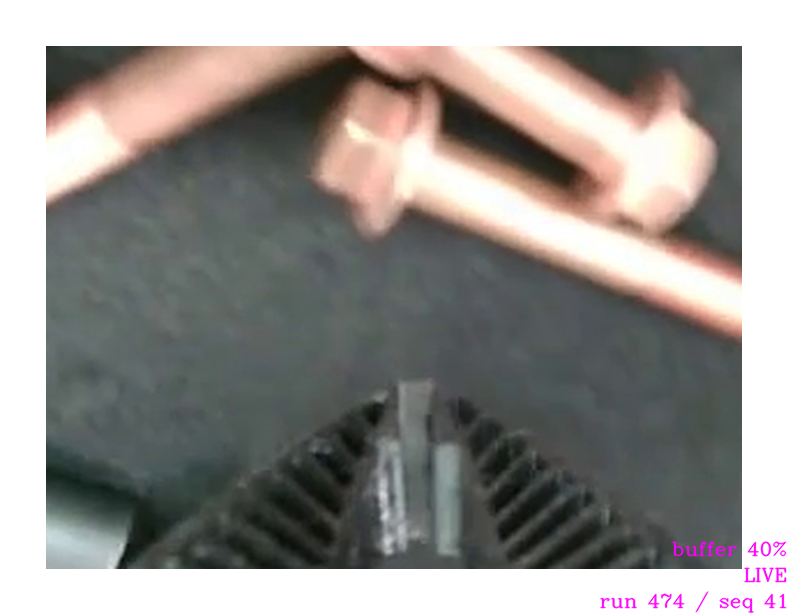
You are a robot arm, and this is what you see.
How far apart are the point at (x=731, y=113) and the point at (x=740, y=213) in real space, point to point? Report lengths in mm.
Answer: 15 mm
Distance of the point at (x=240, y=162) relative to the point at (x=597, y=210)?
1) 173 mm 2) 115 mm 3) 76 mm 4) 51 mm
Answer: 4)
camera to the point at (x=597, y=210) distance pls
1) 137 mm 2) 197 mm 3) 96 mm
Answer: 1)
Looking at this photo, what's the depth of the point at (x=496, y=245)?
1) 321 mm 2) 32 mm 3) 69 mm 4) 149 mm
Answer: 4)
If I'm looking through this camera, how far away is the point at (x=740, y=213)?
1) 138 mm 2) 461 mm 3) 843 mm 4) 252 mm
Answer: 1)
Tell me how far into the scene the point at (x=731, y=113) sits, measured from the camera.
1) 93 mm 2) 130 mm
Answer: 2)
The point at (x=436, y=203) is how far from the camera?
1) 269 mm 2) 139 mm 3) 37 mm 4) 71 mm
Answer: 2)
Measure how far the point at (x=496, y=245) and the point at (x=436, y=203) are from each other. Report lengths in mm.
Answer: 15 mm
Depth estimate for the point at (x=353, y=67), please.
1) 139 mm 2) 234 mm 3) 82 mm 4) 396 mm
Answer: 1)
